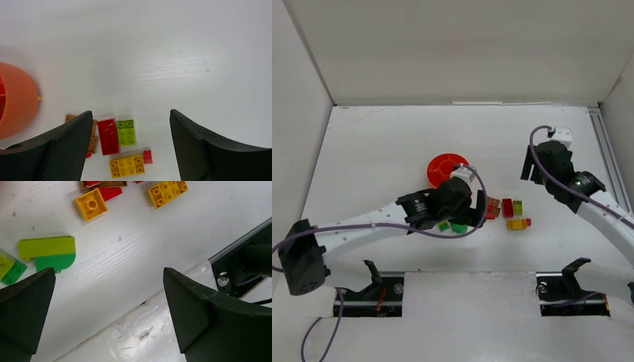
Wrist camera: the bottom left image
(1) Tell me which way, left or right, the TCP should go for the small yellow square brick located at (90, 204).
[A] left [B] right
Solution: [A]
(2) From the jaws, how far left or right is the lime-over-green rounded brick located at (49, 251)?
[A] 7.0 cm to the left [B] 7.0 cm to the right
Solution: [A]
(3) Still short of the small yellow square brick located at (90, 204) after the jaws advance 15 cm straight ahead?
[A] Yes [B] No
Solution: [B]
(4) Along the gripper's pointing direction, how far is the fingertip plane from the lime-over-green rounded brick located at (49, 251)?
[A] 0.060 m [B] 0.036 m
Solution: [A]
